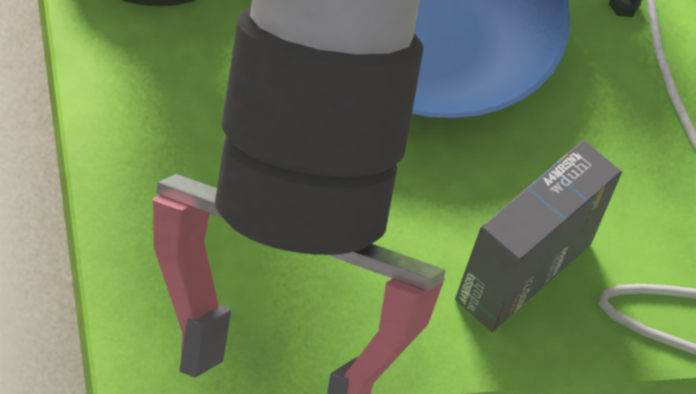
depth check: the spot at pixel <332, 193> vs the spot at pixel <542, 39>, which is farther
=> the spot at pixel <542, 39>
Calculate the distance from the spot at pixel <542, 39> to the box at <537, 235>.
=> 0.18 m
Work out how far the spot at pixel <269, 368> is from the camera's viewpoint.
=> 1.33 m
So how far is the spot at pixel <332, 57> from the spot at pixel <665, 52>?
=> 0.52 m
